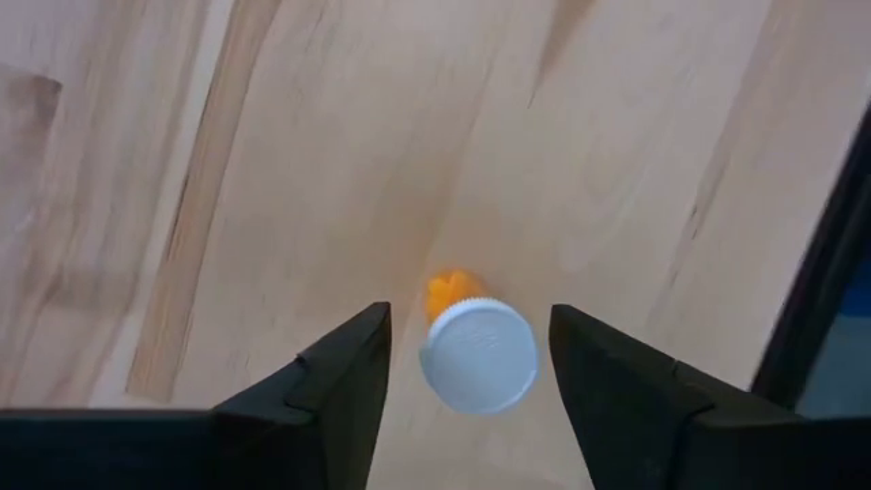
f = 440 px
I'm curious how wide the white cap is. I need it in mm. Roughly is fine. Digits only.
Answer: 27
